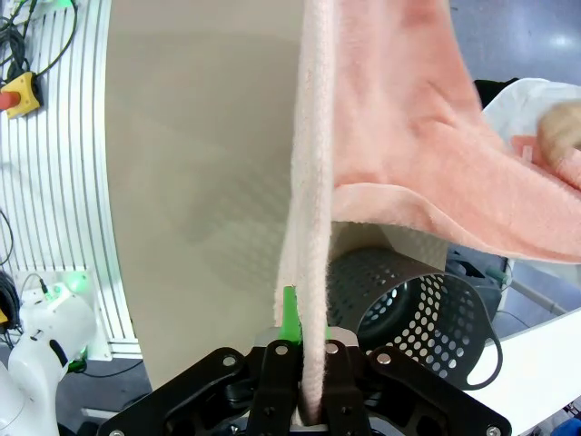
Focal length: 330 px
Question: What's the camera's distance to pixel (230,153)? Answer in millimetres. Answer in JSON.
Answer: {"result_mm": 483}

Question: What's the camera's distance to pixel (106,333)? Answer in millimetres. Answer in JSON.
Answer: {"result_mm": 665}

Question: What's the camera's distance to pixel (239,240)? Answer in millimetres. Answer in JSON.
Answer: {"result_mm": 518}

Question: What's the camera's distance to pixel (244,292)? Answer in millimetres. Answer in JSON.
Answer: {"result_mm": 541}

